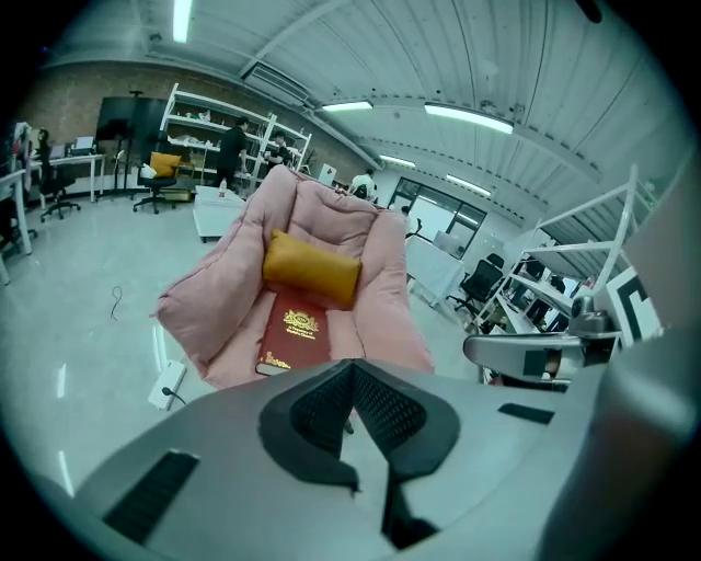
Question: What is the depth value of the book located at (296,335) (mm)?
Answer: 412 millimetres

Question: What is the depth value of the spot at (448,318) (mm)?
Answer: 2197 millimetres

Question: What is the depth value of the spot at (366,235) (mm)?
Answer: 733 millimetres

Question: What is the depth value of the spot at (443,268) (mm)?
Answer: 2027 millimetres

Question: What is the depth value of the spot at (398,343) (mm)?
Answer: 408 millimetres

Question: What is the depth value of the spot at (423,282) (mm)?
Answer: 2222 millimetres

